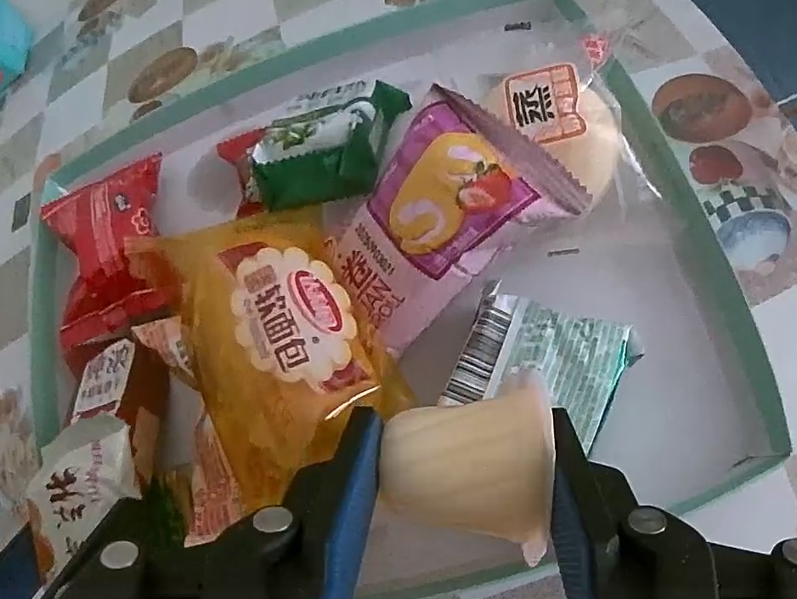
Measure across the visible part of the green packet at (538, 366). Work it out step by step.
Actual span ~ 5.0 cm
Endpoints: (466, 342), (614, 391)
Span in the image = sqrt((614 - 466)**2 + (391 - 342)**2) = 156 px
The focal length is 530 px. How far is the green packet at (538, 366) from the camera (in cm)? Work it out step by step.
Depth = focal length * actual span / span in the image = 530 * 5.0 / 156 = 17.0 cm
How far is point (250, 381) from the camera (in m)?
0.134
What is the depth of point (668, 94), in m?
0.222
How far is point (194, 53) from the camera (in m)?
0.276
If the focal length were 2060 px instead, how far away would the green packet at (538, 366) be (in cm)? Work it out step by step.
Depth = focal length * actual span / span in the image = 2060 * 5.0 / 156 = 66.0 cm
